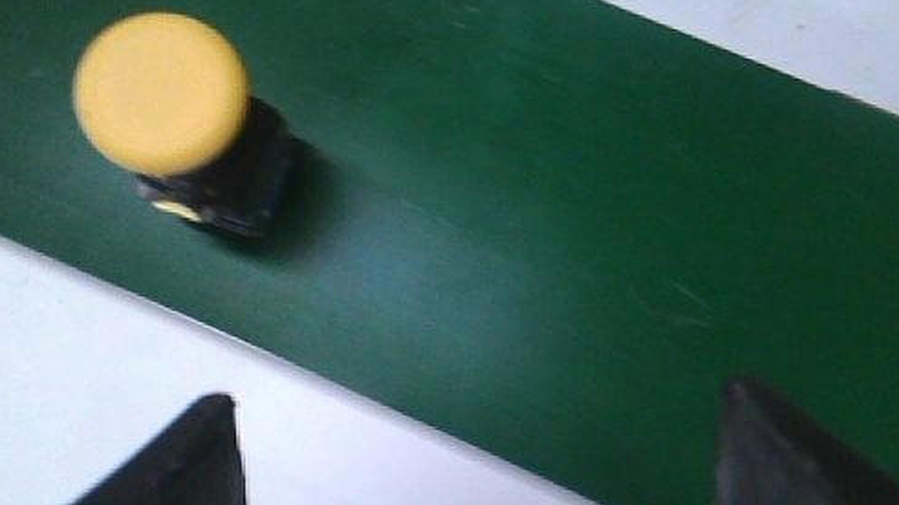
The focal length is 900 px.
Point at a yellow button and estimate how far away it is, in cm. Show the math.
Location: (160, 85)
Endpoints: (74, 94), (248, 94)
Apparent size = 248 − 74 = 174 px
Real size ≈ 3.9 cm
Distance from the camera = focal length × real size ÷ apparent size = 900 × 3.9 ÷ 174 = 20.2 cm
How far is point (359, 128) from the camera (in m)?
0.283
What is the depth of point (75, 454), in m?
0.326
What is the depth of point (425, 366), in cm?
26.6
